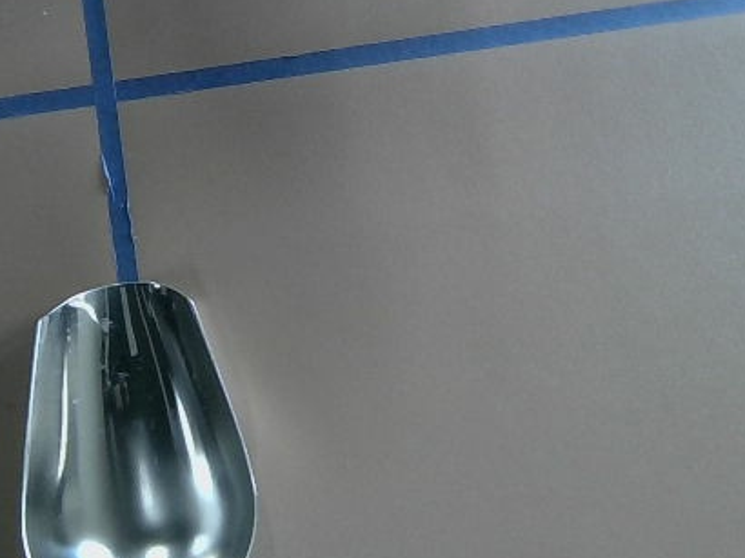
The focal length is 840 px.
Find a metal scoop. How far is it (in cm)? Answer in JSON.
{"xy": [139, 478], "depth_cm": 35.7}
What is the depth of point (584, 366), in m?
0.382
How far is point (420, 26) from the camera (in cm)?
38.9
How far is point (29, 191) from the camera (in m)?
0.392
